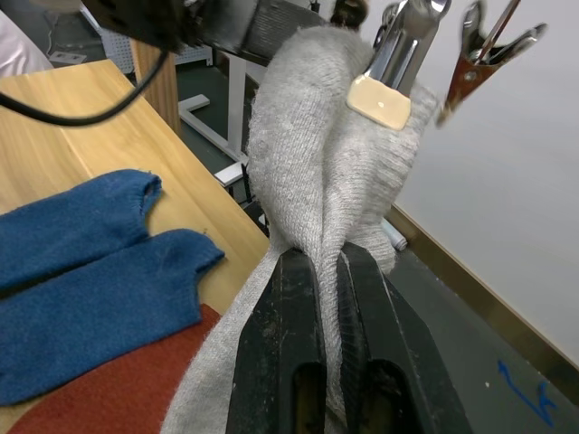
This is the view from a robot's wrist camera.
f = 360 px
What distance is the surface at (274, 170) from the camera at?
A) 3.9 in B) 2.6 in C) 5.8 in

A) 3.9 in

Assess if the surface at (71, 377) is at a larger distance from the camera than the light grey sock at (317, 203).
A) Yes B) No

A) Yes

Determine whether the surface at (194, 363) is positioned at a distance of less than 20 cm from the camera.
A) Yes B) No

A) Yes

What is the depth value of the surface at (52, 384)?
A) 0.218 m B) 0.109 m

A) 0.218 m

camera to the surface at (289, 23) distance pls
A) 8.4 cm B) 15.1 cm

B) 15.1 cm

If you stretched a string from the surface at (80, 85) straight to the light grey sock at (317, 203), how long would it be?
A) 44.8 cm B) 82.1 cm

A) 44.8 cm

